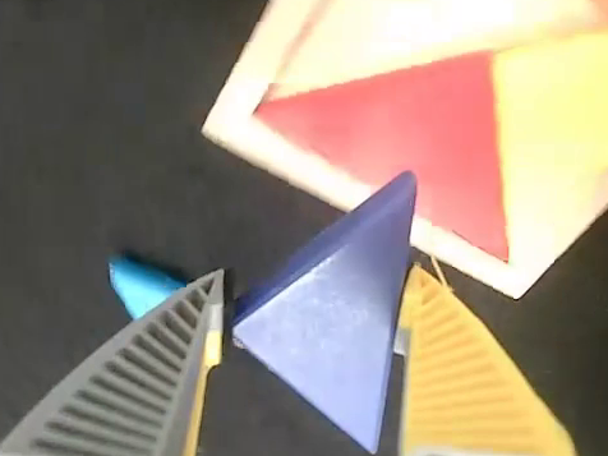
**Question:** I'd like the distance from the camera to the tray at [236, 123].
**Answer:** 18.0 cm

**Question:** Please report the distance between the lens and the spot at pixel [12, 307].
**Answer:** 21.0 cm

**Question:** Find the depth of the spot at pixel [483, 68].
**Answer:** 17.6 cm

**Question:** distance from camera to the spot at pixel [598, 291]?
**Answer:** 21.4 cm

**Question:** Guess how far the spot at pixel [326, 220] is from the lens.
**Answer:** 19.4 cm

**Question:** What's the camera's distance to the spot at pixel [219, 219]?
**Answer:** 19.3 cm

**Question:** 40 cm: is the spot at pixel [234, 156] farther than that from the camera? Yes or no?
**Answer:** No

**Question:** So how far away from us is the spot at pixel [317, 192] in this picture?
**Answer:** 19.2 cm

